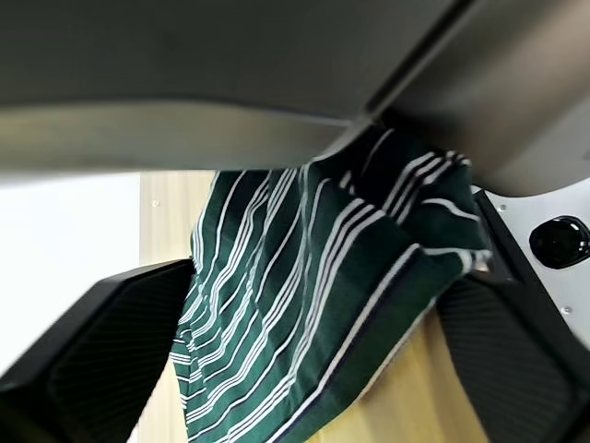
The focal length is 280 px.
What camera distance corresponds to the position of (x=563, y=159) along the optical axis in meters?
0.088

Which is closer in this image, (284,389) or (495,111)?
(495,111)

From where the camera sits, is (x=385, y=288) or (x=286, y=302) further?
(x=286, y=302)

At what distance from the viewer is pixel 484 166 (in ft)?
0.304

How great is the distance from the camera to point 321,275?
98 mm

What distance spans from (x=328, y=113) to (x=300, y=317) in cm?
8.3

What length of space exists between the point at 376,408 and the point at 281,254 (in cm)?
7.2

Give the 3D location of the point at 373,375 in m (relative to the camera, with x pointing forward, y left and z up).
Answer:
(0.095, -0.025, -0.046)

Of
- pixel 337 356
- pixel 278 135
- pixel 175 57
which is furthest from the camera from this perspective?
pixel 337 356

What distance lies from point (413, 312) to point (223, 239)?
114mm

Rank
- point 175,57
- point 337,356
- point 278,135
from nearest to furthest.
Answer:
point 175,57, point 278,135, point 337,356

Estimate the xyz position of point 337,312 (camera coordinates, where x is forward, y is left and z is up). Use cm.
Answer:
(9.2, -1.3, -2.4)

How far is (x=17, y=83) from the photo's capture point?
40 millimetres

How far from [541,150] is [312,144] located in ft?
0.239

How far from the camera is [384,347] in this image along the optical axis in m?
0.089

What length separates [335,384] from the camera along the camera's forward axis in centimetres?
9.9

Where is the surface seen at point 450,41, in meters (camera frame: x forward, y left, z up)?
(0.062, -0.033, 0.044)

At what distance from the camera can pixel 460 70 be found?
69mm

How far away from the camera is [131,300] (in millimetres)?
63

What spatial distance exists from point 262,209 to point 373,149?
65 mm

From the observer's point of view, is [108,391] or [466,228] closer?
[108,391]

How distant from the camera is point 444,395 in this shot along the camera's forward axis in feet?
0.292

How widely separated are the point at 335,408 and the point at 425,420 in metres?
0.031
